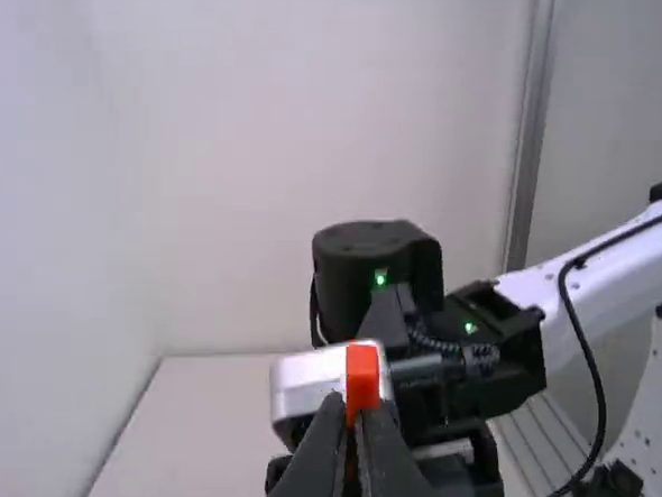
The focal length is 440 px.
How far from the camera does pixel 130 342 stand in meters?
0.892

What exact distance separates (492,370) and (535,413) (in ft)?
2.042

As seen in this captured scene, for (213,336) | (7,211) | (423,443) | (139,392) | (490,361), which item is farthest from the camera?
(213,336)

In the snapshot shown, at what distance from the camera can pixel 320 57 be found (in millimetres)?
798

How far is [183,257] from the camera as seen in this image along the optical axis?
0.940 meters

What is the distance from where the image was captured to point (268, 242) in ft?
3.063

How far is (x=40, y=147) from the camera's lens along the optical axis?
650 mm

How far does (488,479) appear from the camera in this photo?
192mm

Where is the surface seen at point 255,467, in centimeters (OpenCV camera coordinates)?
(-12.4, 35.9, 71.7)

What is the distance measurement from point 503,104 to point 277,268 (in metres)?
0.565

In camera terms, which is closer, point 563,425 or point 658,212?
point 658,212

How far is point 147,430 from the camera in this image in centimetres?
80.5

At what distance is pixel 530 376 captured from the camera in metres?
0.269

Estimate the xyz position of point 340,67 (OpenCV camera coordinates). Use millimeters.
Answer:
(18, -331, 804)

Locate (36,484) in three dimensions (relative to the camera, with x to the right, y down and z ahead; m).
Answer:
(-0.400, 0.320, 0.605)

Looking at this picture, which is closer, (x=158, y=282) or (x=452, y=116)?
(x=452, y=116)

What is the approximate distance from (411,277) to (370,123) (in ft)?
2.115

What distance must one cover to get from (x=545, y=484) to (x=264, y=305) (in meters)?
0.631

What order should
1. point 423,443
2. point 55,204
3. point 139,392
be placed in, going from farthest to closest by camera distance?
1. point 139,392
2. point 55,204
3. point 423,443

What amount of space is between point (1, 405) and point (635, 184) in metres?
1.091

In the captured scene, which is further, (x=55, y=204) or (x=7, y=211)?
(x=55, y=204)

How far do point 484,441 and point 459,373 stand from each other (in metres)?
0.058

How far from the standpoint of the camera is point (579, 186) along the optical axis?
839 mm
